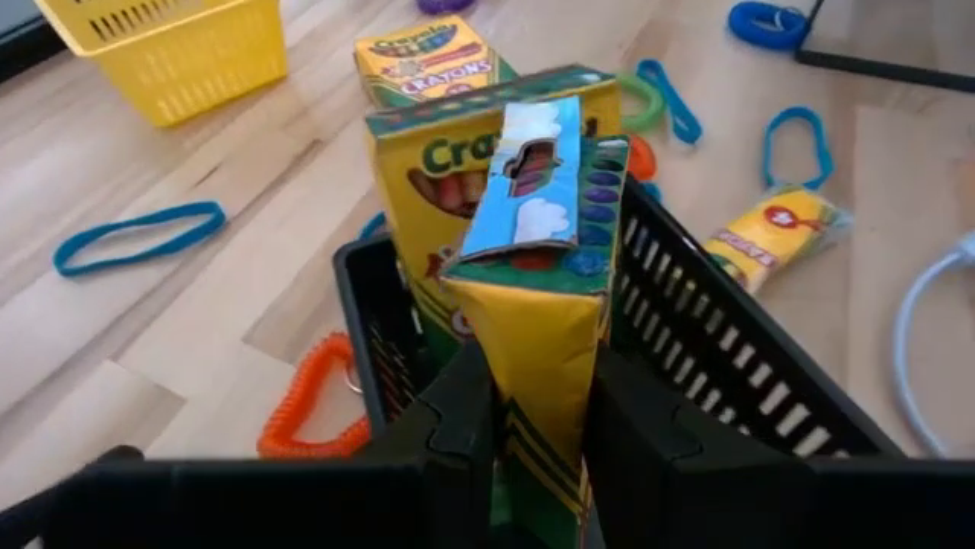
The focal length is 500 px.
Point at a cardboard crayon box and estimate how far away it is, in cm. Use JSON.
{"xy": [533, 261], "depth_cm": 7.7}
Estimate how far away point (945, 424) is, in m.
0.176
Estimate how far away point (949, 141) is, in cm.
27.0
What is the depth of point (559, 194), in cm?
8.5
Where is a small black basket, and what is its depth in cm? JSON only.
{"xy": [695, 330], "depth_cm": 16.2}
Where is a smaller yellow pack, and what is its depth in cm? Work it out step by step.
Location: (794, 223)
Edge pixels: (757, 206), (797, 257)
Span in the image = √((797 - 757)² + (257 - 206)²) = 65 px
Real span ≈ 2.9 cm
Depth = focal length × real span / span in the image = 500 × 2.9 / 65 = 22.3 cm
